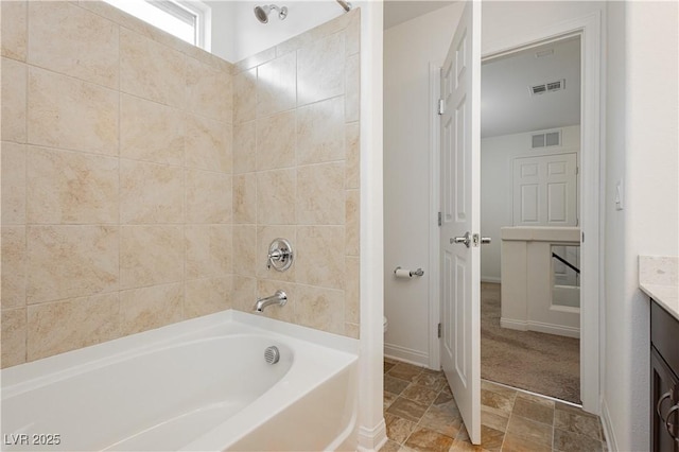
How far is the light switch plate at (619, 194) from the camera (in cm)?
130.3
